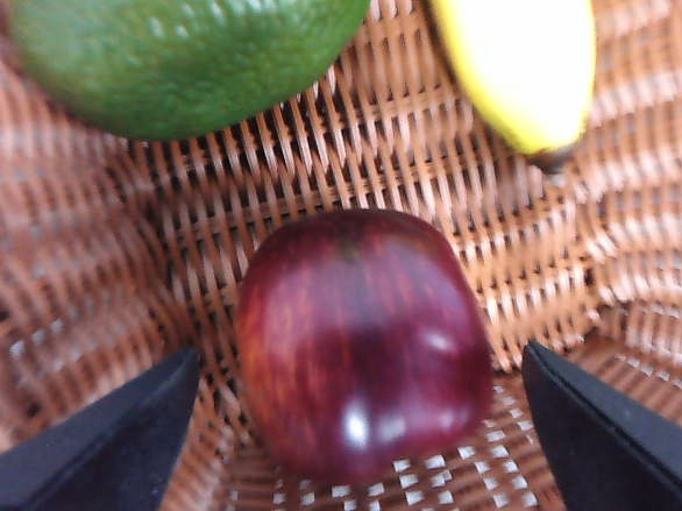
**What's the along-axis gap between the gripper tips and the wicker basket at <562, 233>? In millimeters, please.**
57

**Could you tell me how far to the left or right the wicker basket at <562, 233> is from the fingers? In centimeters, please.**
6.4 right

